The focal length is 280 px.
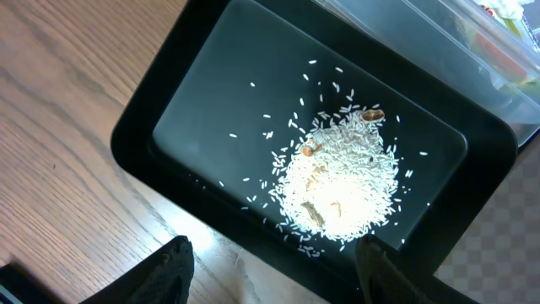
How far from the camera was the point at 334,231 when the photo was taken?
0.815 feet

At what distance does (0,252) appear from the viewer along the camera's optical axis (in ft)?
0.900

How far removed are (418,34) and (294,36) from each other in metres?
0.098

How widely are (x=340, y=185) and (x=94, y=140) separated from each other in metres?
0.234

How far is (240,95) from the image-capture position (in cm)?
24.6

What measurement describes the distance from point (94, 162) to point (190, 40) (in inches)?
5.87

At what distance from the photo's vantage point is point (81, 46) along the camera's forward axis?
254mm

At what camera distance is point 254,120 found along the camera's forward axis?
24.7cm

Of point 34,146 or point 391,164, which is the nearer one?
point 391,164

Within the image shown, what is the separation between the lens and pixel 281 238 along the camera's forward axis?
25.3 centimetres

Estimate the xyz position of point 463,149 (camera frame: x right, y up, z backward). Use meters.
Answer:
(0.168, 0.002, -0.239)

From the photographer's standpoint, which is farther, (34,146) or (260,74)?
(34,146)

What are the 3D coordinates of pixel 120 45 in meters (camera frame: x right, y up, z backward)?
(-0.141, 0.099, -0.251)

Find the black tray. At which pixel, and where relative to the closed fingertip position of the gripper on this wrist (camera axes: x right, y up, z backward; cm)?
(202, 110), offset (-6.2, 7.2, -15.4)

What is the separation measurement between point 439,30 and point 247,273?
24.8 cm

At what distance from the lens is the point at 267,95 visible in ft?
0.802

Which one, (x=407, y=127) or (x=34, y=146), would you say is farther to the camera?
(x=34, y=146)

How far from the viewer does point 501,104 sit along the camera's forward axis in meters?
0.222
